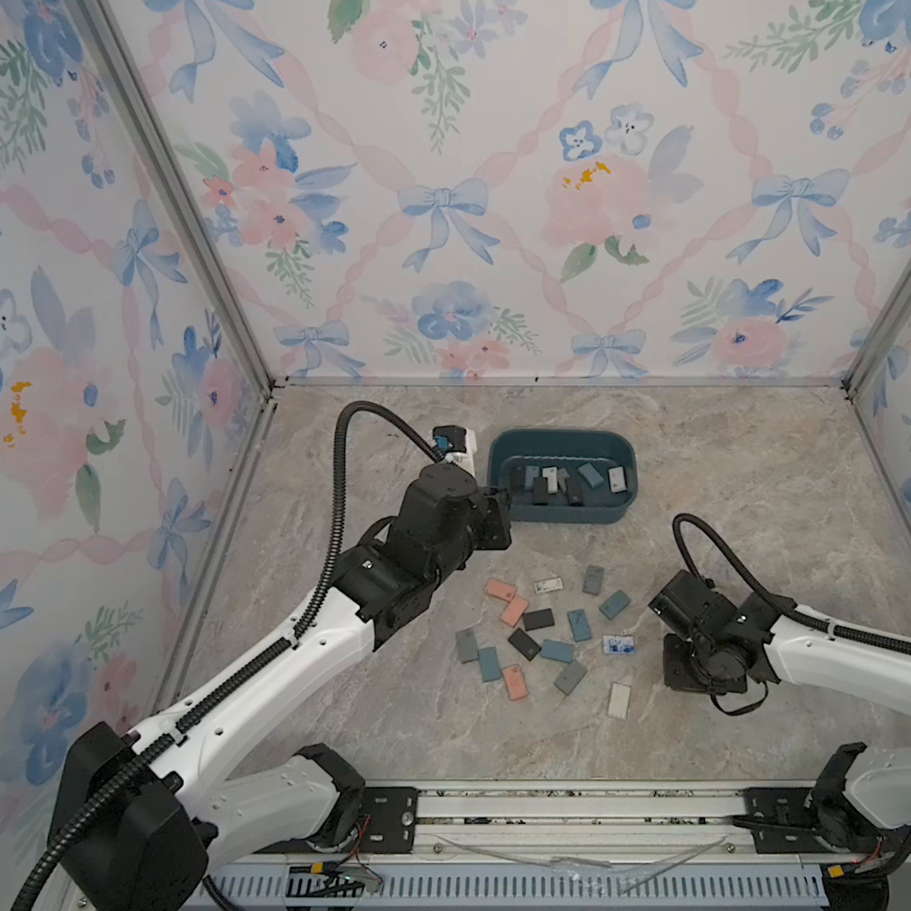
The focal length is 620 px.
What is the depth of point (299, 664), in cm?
48.0
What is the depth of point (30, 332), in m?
0.661
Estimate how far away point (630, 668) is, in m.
0.873
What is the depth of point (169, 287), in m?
0.952
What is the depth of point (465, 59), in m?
0.827
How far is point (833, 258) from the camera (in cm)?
105.2
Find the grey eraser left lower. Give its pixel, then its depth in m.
(467, 644), 0.898 m
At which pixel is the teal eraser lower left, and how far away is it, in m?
(491, 672), 0.869 m
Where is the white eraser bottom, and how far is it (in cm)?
(619, 697), 84.5 cm
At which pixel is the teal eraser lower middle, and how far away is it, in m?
(563, 652), 0.891 m
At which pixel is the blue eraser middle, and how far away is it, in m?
(578, 623), 0.915 m
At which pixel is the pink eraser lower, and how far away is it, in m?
(514, 611), 0.925 m
